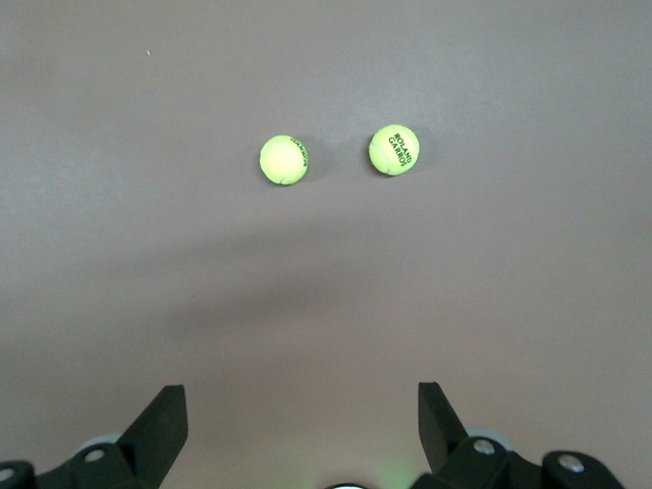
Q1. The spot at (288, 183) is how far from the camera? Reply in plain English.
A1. Measured from the camera, the spot at (288, 183) is 56 cm away.

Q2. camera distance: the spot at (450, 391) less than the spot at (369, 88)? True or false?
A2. false

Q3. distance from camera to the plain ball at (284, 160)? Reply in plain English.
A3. The plain ball at (284, 160) lies at roughly 53 cm from the camera.

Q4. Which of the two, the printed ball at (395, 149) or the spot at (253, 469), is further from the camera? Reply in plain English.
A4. As for the printed ball at (395, 149) and the spot at (253, 469), the farther away is the spot at (253, 469).

